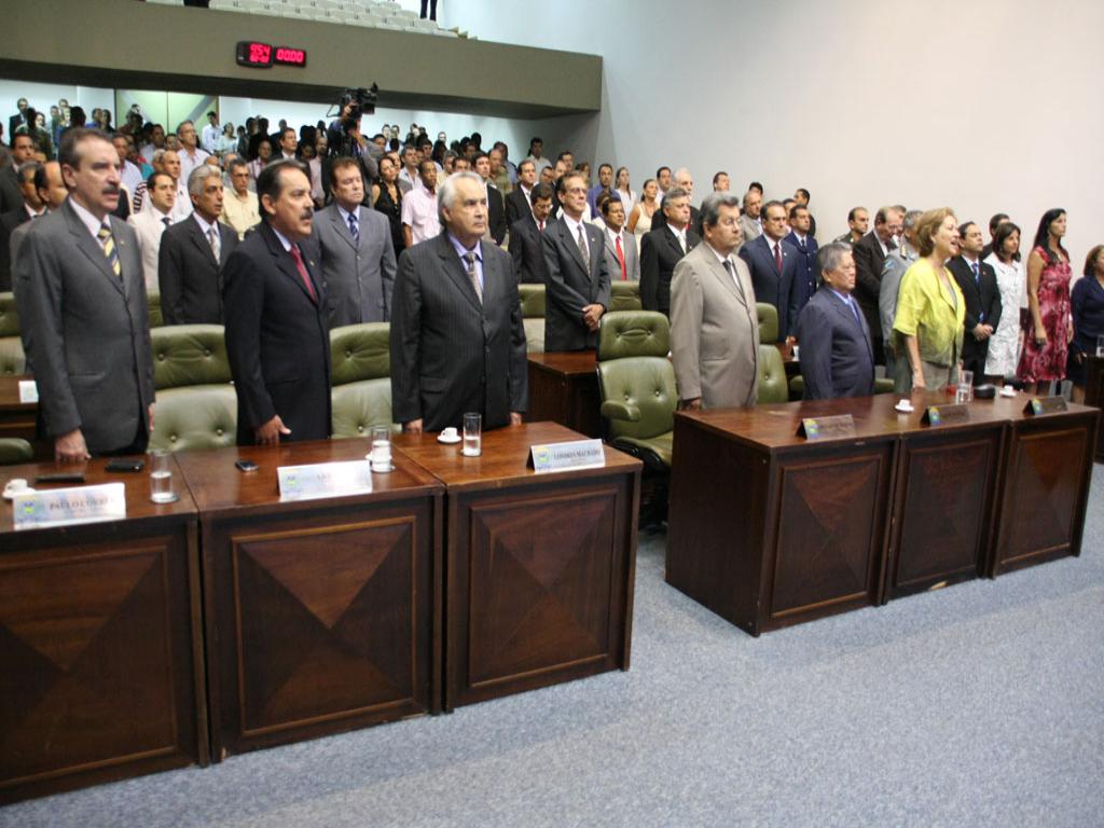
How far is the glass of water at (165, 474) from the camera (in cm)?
216.4
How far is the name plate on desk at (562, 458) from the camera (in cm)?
259.6
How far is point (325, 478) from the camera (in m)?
2.28
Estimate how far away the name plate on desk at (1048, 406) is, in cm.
389.1
